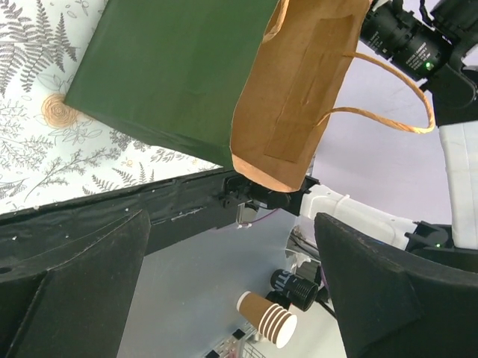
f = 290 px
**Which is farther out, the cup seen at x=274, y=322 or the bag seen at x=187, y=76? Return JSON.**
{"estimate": "cup"}

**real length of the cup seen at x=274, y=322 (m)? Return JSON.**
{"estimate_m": 0.162}

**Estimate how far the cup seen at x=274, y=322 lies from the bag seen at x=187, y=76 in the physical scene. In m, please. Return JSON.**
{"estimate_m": 0.684}

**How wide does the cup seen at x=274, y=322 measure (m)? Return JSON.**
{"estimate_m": 0.076}

